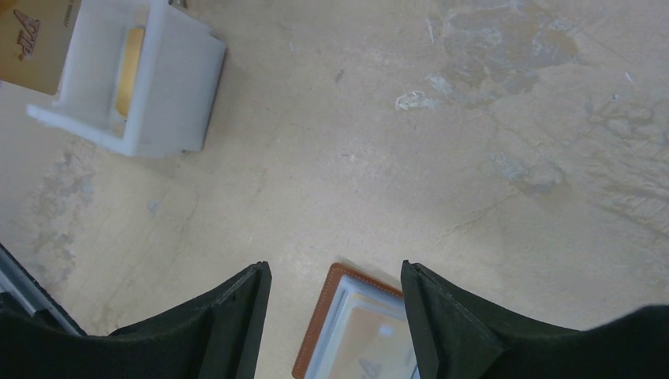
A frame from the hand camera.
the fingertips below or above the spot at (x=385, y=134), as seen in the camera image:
below
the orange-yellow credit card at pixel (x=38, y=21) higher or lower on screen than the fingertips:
higher
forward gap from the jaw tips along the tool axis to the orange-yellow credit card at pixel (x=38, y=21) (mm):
184
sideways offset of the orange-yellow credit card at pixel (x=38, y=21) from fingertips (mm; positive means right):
-223
